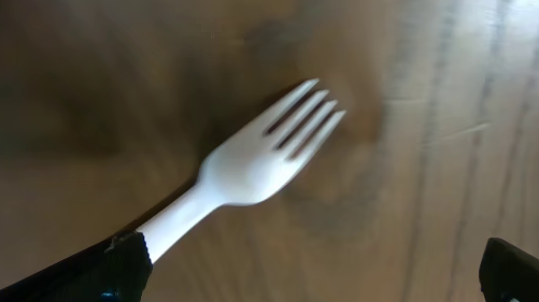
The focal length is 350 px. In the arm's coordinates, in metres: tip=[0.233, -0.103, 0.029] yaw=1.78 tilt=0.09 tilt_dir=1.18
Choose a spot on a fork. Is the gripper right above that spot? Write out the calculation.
Fork: at (254, 163)
Where the gripper would land: (302, 175)
Offset right in the picture: about -0.018 m
Offset up in the picture: about 0.009 m
Picture right, in the arm's axes = (cos(yaw), sin(yaw)) = (cos(1.78), sin(1.78)) = (-0.208, 0.978)
Picture up, in the arm's axes = (-sin(yaw), cos(yaw)) = (-0.978, -0.208)
Move = offset right * picture right + offset up * picture up = -0.018 * (-0.208, 0.978) + 0.009 * (-0.978, -0.208) = (-0.005, -0.019) m
Target = tip + move = (0.233, -0.103) + (-0.005, -0.019) = (0.228, -0.122) m
Distance to move = sqrt((-0.005)^2 + (-0.019)^2) = 0.01965 m
Lined up (within 0.02 m)? 0.01965 < 0.02, so yes
